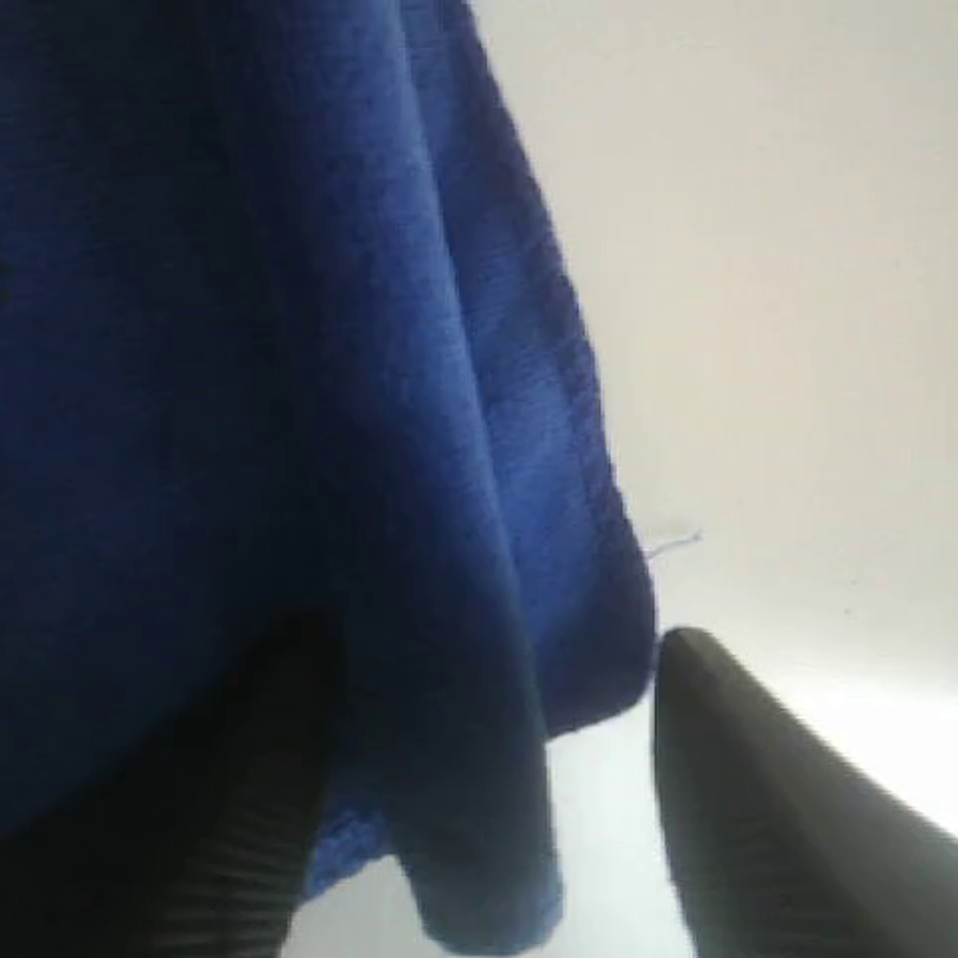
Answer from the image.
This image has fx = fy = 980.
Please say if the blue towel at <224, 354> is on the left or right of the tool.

left

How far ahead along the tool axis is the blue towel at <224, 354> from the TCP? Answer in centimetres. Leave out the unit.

1

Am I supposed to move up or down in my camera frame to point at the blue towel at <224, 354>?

up

